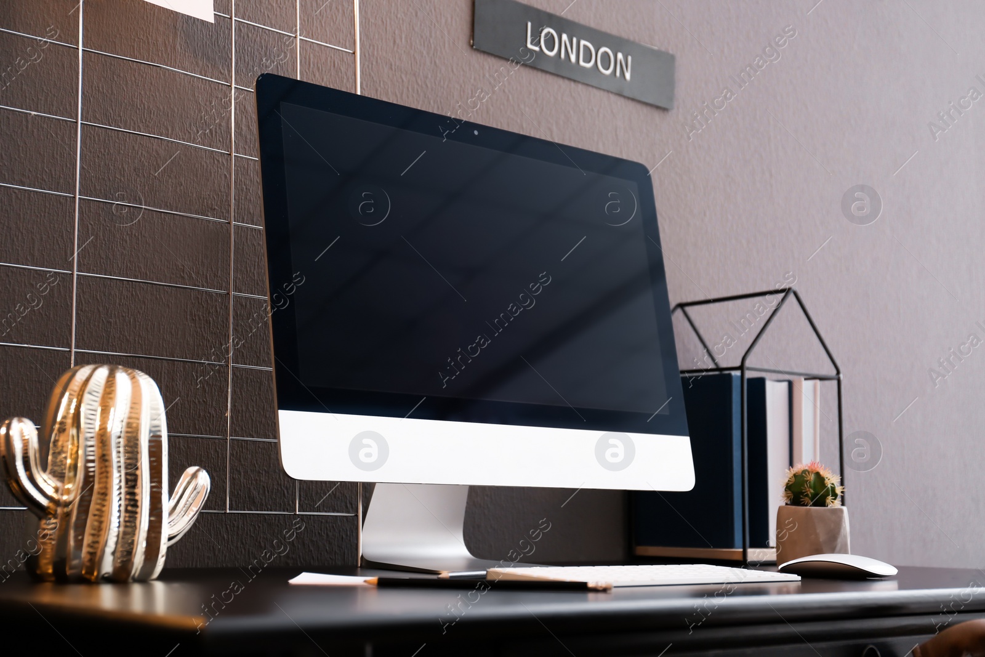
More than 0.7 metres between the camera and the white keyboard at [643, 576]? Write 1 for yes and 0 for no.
1
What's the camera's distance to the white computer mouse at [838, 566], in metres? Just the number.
1.331
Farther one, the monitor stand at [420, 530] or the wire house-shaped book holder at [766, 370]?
wire house-shaped book holder
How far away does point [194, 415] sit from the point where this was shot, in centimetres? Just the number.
149.5
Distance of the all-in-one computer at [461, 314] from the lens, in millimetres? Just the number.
1406
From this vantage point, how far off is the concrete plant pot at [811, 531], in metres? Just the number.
1.531
